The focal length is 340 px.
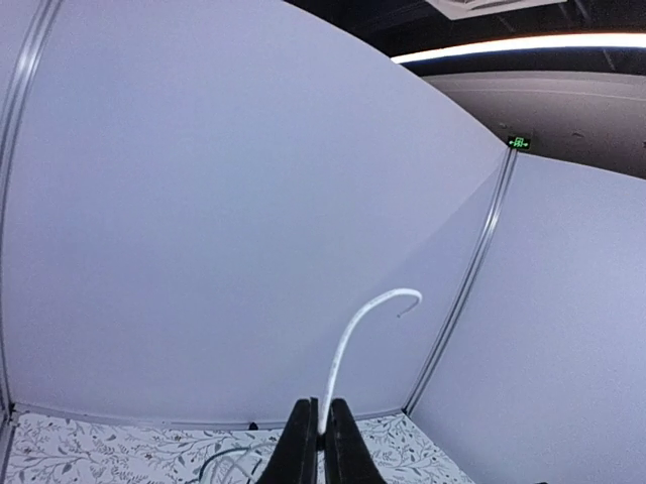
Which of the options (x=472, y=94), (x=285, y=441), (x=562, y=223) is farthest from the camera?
(x=472, y=94)

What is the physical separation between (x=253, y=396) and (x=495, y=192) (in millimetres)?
909

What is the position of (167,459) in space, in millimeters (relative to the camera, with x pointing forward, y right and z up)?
(571, -321, -467)

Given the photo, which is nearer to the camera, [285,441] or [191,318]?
[285,441]

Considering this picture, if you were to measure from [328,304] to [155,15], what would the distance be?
2.301 feet

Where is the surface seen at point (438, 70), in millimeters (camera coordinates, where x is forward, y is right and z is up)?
(3246, 1270, 1793)

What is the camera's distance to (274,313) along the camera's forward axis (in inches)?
29.02

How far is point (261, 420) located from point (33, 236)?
699 millimetres

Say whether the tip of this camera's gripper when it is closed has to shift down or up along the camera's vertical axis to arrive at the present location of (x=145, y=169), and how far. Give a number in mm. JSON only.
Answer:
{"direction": "up", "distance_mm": 169}

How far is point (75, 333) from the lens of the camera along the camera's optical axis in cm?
54.5

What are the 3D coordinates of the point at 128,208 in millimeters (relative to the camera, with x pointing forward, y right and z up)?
(541, -337, 51)

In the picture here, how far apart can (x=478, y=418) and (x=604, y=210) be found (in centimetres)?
69.1

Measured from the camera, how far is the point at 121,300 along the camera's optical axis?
0.577 m

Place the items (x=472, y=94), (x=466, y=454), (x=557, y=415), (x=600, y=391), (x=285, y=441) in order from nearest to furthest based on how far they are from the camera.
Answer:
(x=285, y=441), (x=600, y=391), (x=557, y=415), (x=466, y=454), (x=472, y=94)

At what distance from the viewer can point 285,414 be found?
0.846m

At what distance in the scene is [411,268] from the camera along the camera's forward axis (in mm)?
890

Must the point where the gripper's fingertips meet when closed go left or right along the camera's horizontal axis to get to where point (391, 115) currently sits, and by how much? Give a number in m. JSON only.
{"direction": "right", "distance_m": 0.158}

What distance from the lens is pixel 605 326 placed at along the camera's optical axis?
0.626 m

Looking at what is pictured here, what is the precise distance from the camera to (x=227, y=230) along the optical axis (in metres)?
0.639

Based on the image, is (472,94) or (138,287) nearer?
(138,287)

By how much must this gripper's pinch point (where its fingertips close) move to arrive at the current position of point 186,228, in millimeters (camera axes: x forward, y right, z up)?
(507, -246, 68)

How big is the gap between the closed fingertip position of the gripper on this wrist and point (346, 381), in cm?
89.3

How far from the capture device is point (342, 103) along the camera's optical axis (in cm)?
66.7

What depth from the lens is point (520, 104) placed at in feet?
9.093

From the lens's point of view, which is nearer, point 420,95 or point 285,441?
point 285,441

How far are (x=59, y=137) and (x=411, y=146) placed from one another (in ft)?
2.409

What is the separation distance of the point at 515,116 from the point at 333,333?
3.351 meters
